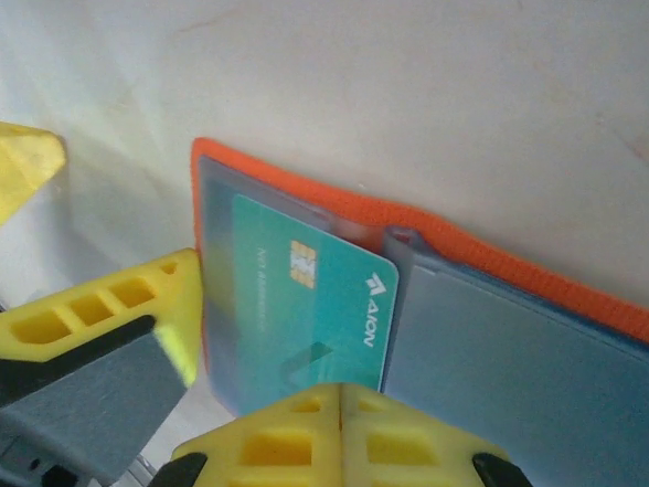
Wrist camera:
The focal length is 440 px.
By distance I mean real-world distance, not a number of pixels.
Point <325, 208> lies at a distance from point <76, 450> of about 8.6 cm.
Along the camera's viewing axis, point <353, 319> is 10.9 cm out.
Of point <78, 22> and point <76, 450>, nearest the camera position is point <76, 450>.
Measured from the camera, point <46, 447> is 10.1 cm away.
Looking through the camera, point <325, 208> is about 10.7 cm away.
Seen from the camera, point <411, 211> lies at a depth of 9.3 cm.
